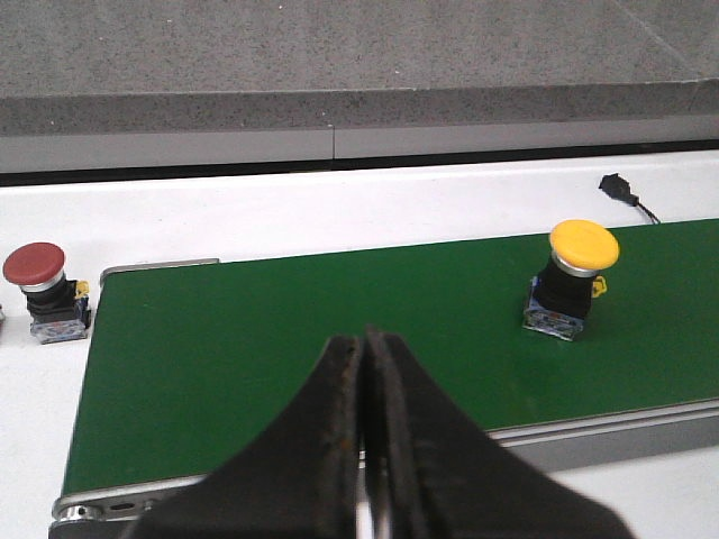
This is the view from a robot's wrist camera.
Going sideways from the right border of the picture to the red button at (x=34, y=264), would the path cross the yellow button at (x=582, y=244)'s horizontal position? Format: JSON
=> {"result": "yes"}
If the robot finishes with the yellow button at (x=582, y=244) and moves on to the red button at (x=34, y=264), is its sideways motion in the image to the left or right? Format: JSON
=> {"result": "left"}
